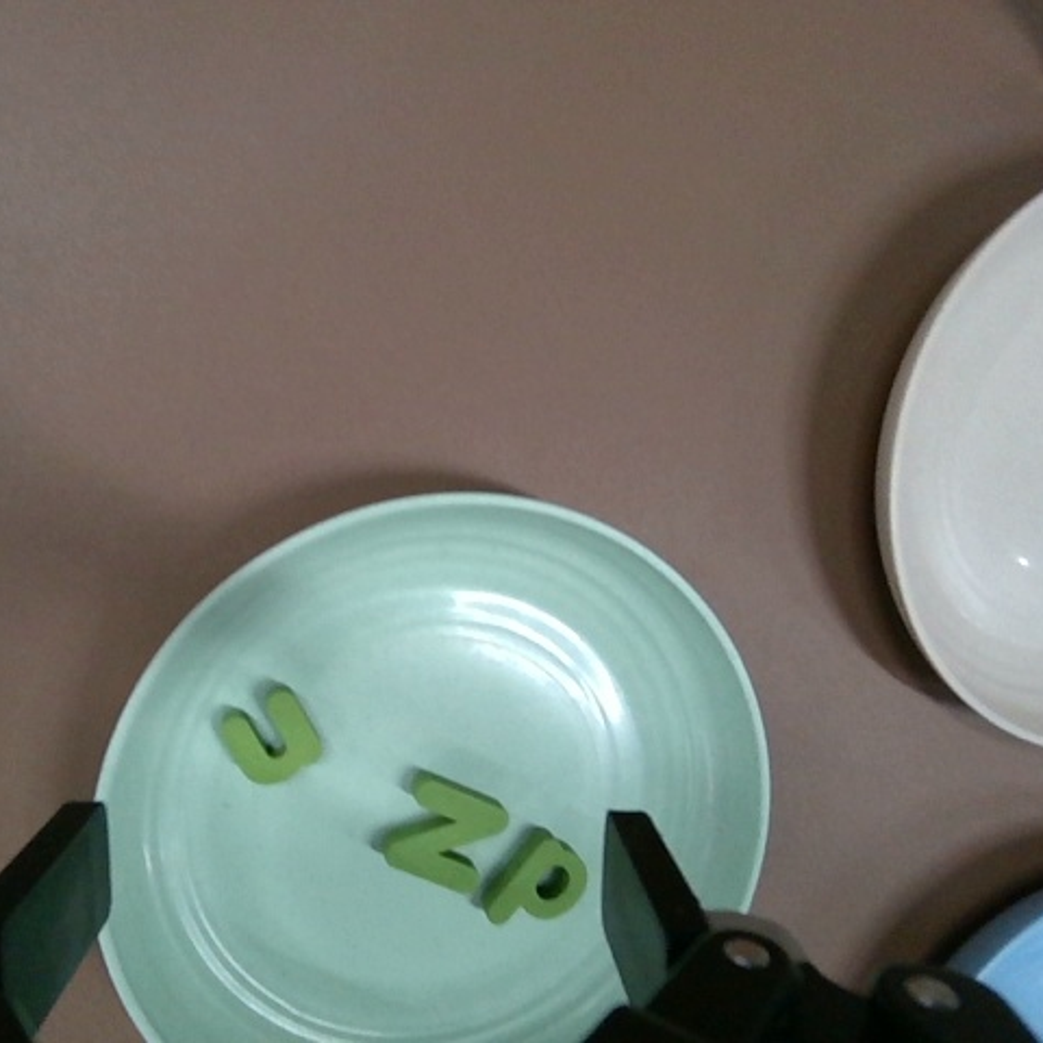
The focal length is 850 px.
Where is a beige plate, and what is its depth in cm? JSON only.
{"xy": [1013, 500], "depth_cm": 29.0}
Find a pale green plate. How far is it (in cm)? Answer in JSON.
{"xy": [426, 631], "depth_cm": 25.1}
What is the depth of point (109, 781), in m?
0.21
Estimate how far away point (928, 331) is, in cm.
25.2
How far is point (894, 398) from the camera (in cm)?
26.0
